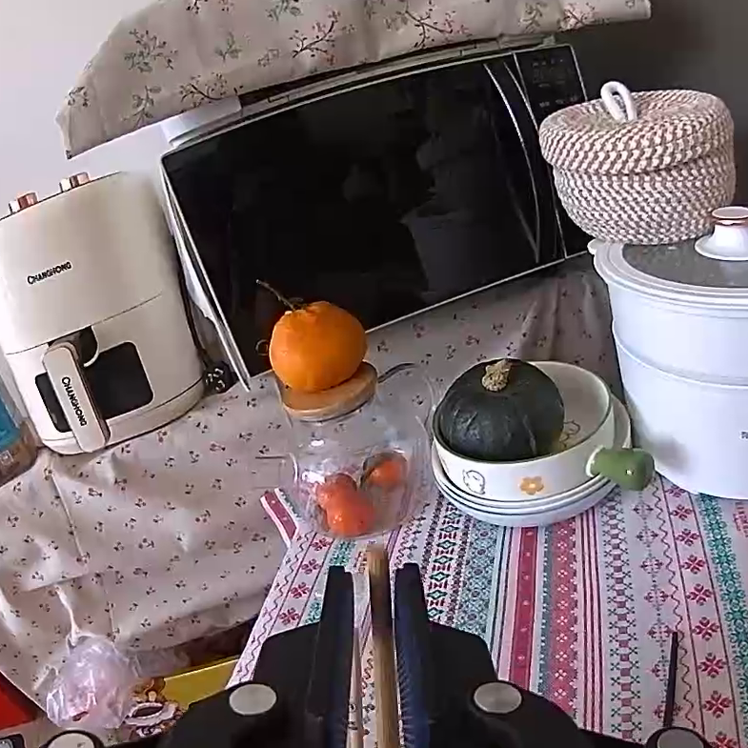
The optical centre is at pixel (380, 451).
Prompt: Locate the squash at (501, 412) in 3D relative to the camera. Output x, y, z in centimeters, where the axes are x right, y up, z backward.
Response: (9.9, 2.3, -43.8)

